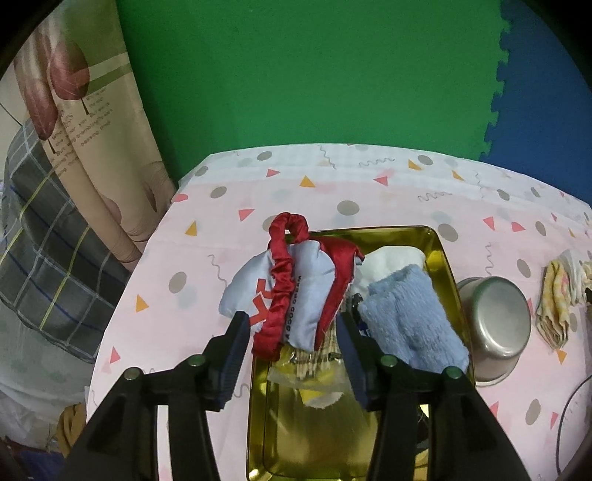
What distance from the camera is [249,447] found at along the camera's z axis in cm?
11.9

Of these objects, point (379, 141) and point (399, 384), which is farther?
point (379, 141)

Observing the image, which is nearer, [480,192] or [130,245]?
[480,192]

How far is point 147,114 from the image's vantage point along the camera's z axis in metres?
0.419

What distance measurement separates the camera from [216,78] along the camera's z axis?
34.4 centimetres

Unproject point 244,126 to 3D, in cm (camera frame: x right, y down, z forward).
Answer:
(-10.3, -27.9, 42.8)

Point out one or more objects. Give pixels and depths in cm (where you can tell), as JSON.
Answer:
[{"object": "steel bowl", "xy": [496, 326]}, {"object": "white cloth", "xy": [392, 263], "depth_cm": 20.4}, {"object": "fluffy blue cloth", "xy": [403, 318], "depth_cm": 13.3}, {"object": "gold tin", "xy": [440, 252], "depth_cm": 18.8}, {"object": "pale grey sleep mask", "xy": [311, 281], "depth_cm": 15.6}]

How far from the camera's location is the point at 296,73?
12.55 inches

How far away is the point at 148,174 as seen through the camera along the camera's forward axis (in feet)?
1.408

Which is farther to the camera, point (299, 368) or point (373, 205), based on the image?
point (373, 205)

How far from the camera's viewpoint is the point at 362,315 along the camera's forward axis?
0.503ft

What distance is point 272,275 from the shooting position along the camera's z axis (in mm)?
177

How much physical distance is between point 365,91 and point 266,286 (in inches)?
15.06

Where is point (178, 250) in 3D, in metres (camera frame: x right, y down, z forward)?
(-0.169, -0.008, 0.310)

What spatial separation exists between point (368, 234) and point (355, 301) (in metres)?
0.072

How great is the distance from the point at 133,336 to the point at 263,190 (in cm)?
29.6

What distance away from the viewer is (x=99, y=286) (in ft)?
1.569

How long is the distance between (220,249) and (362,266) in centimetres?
18.6
